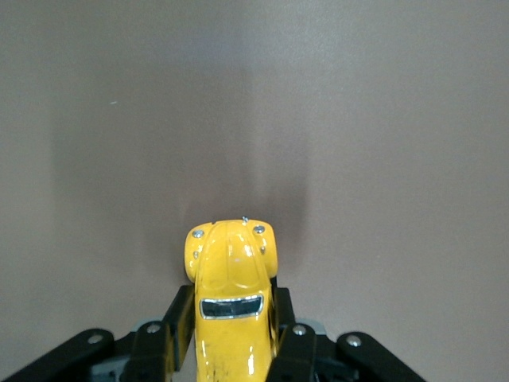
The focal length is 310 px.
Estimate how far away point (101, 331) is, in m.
0.114
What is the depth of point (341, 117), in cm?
17.3
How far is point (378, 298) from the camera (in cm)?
17.8
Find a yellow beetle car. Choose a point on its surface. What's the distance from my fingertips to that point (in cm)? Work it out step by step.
Where the fingertips would meet: pixel (236, 304), depth ≈ 16.4 cm
Yellow beetle car: pixel (231, 255), depth ≈ 14.5 cm
Forward = object depth − fingertip depth = 14.5 − 16.4 = -1.9 cm
Right of the fingertips ≈ -0.1 cm
Down from the fingertips ≈ -3.0 cm
Total distance = √(forward² + right² + down²) = √((-1.9)² + (-0.1)² + (-3.0)²) = 3.6 cm
